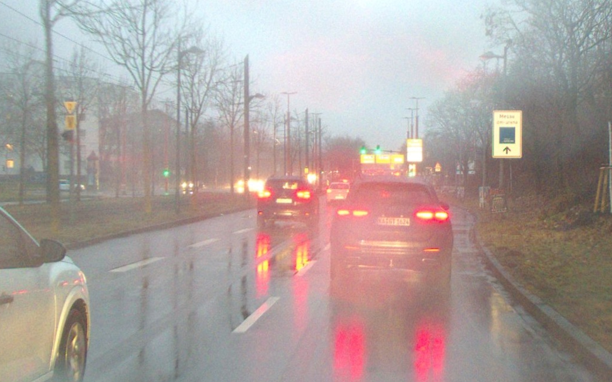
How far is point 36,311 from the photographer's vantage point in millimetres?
5920

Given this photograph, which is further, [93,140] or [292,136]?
[93,140]

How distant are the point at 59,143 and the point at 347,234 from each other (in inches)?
658

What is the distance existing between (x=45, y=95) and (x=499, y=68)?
54.5ft

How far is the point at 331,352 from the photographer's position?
13.6 meters

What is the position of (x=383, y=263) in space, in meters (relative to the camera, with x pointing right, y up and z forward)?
(1.10, -0.98, 13.56)

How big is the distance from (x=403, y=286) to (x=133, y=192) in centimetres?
1667

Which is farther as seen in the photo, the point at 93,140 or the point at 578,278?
the point at 93,140

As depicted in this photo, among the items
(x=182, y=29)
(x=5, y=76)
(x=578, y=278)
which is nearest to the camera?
(x=578, y=278)

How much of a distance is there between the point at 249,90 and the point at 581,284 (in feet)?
128

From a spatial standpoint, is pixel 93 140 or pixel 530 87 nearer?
pixel 93 140

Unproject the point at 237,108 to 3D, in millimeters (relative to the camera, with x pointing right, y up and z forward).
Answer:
(-3624, 4182, 51520)

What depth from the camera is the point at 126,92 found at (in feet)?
94.0

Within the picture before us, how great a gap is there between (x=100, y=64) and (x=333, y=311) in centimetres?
1699

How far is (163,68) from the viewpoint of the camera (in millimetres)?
33398

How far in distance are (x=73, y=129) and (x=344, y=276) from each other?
1682cm

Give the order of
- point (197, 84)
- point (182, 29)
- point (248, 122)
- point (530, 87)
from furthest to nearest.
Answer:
point (248, 122) → point (197, 84) → point (530, 87) → point (182, 29)

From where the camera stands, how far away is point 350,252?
13.6 meters

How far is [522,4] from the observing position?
115ft

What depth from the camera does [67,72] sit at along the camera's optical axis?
93.1ft

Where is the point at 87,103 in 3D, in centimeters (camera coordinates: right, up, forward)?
(-634, 244, 2852)

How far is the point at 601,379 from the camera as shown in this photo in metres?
7.35

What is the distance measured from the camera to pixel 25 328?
18.8ft
